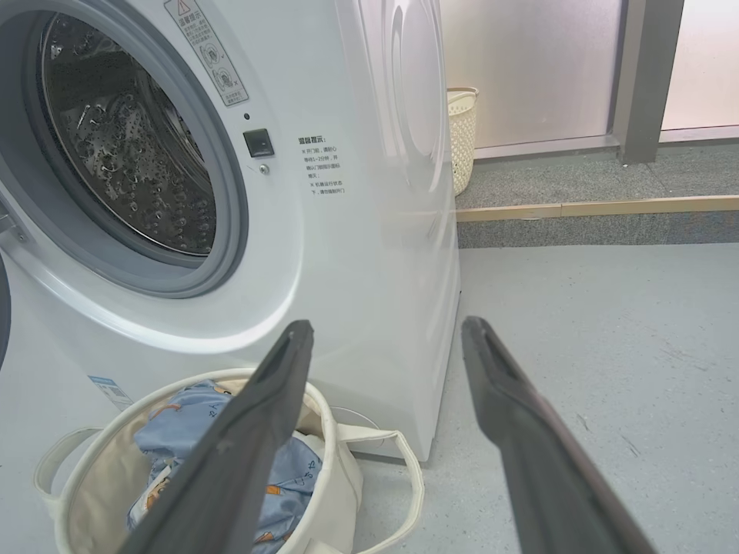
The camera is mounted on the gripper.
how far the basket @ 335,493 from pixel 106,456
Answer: Approx. 28.6 cm
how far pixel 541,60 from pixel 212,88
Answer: Approx. 111.2 cm
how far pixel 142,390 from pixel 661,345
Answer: Approx. 88.4 cm
